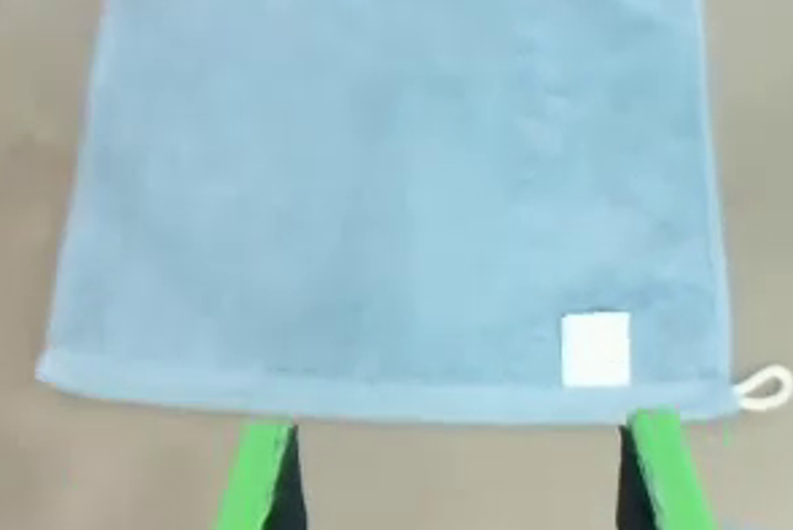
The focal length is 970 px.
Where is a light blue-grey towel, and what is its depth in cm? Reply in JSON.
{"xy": [396, 181], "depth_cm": 49.3}
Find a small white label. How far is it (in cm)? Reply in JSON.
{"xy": [592, 337], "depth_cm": 46.9}
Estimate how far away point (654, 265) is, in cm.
48.1
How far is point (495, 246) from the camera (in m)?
0.48
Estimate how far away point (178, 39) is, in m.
0.52
